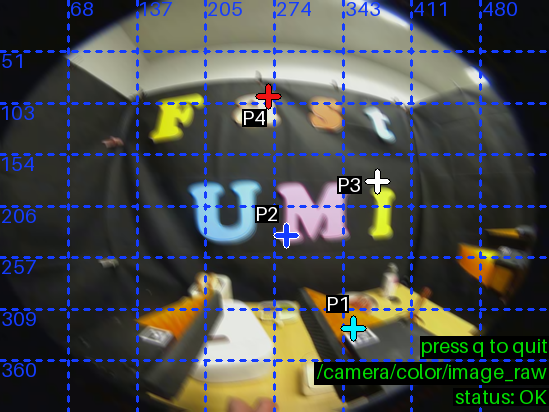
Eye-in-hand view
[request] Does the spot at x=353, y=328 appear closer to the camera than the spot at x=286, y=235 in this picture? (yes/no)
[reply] yes
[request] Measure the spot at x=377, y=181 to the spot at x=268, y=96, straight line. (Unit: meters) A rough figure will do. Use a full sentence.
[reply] From the spot at x=377, y=181 to the spot at x=268, y=96 it is 0.78 meters.
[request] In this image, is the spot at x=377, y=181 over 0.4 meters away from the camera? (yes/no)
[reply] yes
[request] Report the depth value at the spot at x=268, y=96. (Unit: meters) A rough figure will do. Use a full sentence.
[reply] The depth of the spot at x=268, y=96 is 0.85 meters.
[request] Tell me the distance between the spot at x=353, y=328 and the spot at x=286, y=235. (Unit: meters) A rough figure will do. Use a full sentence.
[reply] The segment joining the spot at x=353, y=328 and the spot at x=286, y=235 has a length of 0.76 meters.
